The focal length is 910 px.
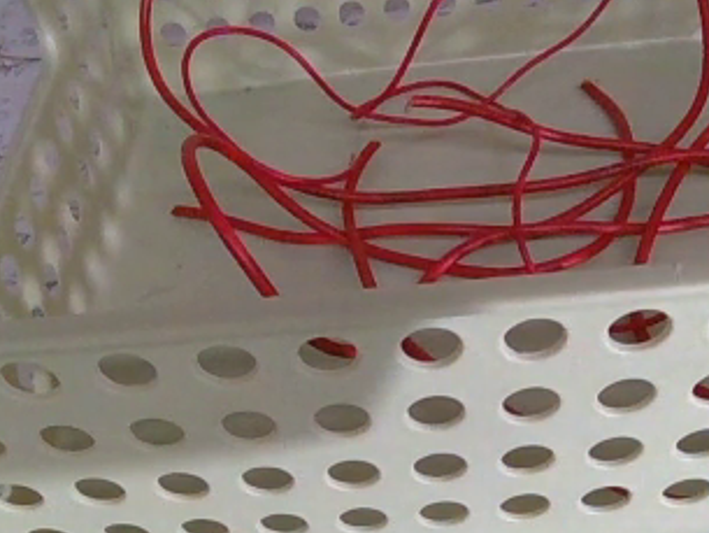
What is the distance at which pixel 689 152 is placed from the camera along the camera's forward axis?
9.79 inches

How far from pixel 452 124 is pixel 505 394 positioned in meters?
0.164

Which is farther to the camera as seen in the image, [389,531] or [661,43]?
[661,43]

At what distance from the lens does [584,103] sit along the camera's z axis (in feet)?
0.941

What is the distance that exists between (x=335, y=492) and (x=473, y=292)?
52mm

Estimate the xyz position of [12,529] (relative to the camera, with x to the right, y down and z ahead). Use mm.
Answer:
(-62, 48, 163)

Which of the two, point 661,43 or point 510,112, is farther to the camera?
point 661,43

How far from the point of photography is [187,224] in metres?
0.266

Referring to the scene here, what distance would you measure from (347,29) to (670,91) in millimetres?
106

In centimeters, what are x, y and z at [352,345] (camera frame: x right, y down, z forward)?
(0.0, 1.1, 13.0)

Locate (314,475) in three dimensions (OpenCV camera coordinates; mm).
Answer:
(-7, 35, 151)

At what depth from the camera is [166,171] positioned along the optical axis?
286 millimetres

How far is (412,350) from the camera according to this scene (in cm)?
13.1

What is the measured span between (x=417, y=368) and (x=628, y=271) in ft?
0.107

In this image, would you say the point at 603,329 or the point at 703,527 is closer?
the point at 603,329

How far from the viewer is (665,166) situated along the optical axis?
0.258 m

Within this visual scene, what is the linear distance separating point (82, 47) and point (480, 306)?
190 mm

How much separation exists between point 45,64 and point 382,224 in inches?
3.89

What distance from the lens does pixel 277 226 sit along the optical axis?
10.19 inches

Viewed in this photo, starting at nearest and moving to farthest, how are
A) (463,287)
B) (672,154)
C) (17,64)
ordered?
(463,287), (672,154), (17,64)

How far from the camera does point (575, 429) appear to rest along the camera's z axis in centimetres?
14.3

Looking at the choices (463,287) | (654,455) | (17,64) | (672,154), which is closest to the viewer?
(463,287)

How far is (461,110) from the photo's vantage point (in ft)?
0.926
